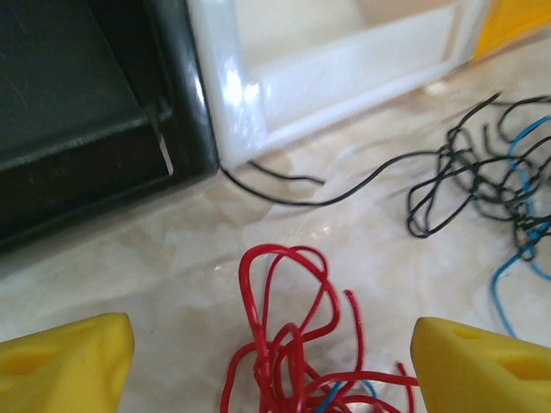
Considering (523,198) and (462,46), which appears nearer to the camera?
(462,46)

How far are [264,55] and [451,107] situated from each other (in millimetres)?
105

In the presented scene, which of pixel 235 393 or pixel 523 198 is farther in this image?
pixel 523 198

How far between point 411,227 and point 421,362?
3.16 inches

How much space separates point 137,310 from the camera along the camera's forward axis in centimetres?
12.0

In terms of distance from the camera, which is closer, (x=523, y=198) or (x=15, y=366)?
(x=15, y=366)

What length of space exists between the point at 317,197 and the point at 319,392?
0.078m

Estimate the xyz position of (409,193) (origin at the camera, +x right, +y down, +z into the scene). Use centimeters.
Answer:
(6.7, -0.8, 16.2)

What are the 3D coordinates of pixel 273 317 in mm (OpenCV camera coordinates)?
(1, 42, 133)

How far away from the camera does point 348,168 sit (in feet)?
0.510

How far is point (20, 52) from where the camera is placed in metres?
0.123

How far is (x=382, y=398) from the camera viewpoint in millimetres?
139

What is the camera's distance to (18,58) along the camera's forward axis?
0.403ft

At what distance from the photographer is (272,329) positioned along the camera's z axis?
5.20 inches

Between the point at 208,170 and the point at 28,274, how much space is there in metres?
0.072

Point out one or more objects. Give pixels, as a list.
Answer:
- blue cable [499,275]

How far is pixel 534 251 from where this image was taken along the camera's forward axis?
17.6 cm

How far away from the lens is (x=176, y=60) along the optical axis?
0.081 m
